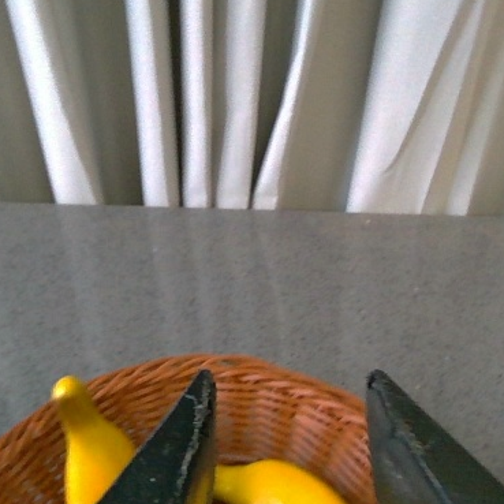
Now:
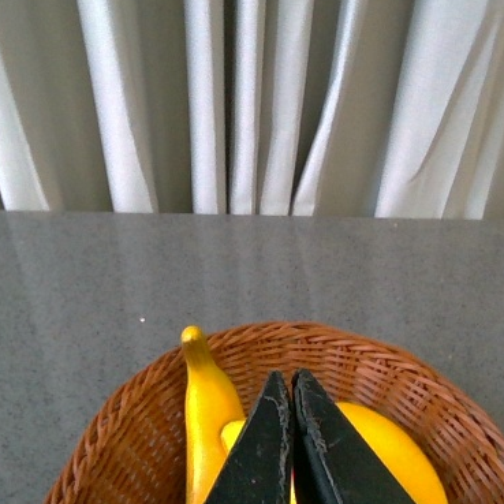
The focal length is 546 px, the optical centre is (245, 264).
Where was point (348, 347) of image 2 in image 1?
[285, 390]
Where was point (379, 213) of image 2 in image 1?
[350, 207]
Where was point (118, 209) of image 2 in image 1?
[57, 199]
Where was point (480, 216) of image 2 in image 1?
[464, 212]
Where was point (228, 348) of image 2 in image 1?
[139, 388]
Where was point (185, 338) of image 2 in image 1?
[56, 392]
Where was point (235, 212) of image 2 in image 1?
[188, 204]
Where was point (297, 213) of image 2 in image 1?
[257, 207]
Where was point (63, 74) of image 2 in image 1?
out of view
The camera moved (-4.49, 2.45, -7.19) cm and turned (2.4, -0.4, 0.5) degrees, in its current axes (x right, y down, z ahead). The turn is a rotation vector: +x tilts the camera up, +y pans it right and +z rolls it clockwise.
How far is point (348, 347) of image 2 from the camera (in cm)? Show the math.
Same point in image 1: (285, 390)
Lens distortion: small
Without the rotation = (285, 390) rotated by (-2.4, 0.4, -0.5) degrees = (290, 414)
Parallax in y = 414 - 347 = 67 px
Pixels from centre = 414 - 264 = 150 px
Depth = (focal length × move down - pixels from centre × move ahead) / parallax = (546 × 2.45 - 150 × (-7.19)) / 67 = (1337.7 - (-1078.5)) / 67 = 2416.2 / 67 = 36.1 cm
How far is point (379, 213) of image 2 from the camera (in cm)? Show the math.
Same point in image 1: (350, 207)
Lens distortion: small
Without the rotation = (350, 207) rotated by (-2.4, 0.4, -0.5) degrees = (353, 229)
Parallax in x = 353 - 379 = -26 px
Pixels from centre = 353 - 245 = 108 px
Depth = (focal length × move right - pixels from centre × move ahead) / parallax = (546 × (-4.49) - 108 × (-7.19)) / (-26) = (-2451.54 - (-776.52)) / (-26) = -1675.02 / (-26) = 64.4 cm
